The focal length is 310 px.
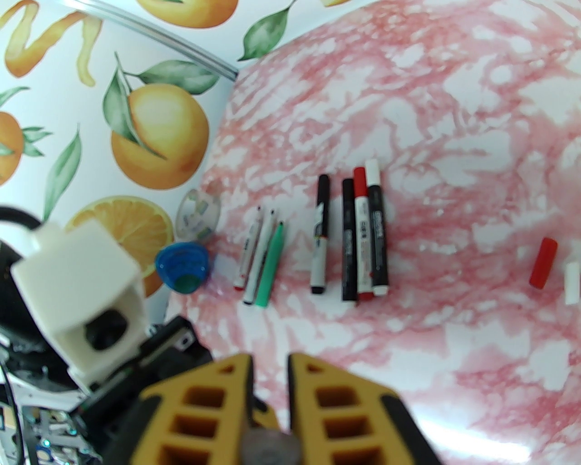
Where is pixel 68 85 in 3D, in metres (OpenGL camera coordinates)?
(-0.489, 0.320, -0.538)

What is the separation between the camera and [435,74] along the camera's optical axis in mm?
282

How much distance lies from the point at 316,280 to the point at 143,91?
0.636 m

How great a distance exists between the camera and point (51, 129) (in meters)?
0.529

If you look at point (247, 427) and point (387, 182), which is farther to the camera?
point (387, 182)

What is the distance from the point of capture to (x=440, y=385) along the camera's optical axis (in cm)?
19.5

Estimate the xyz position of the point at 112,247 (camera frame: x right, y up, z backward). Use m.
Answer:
(-0.053, -0.009, -0.090)

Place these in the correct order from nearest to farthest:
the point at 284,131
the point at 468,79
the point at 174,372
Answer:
the point at 174,372 → the point at 468,79 → the point at 284,131

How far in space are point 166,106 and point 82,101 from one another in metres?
0.227

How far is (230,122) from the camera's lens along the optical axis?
661 millimetres

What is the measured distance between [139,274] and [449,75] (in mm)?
350

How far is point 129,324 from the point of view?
0.103 m

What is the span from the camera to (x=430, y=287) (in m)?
0.236

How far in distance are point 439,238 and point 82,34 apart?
849 millimetres

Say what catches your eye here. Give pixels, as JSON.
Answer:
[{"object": "loose red cap", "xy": [544, 263]}, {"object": "white cap", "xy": [573, 282]}]

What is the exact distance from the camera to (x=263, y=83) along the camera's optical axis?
1.971ft

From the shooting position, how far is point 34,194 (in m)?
0.518

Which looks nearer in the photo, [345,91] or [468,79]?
[468,79]
